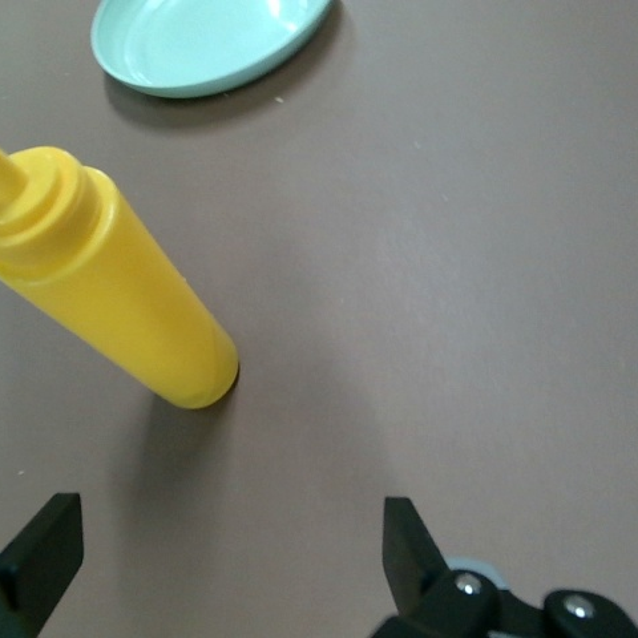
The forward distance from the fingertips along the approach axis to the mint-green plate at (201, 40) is 0.266 metres.
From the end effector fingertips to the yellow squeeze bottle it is 0.079 metres.
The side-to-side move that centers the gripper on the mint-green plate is 0.042 metres to the left.
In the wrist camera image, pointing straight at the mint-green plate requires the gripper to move up.
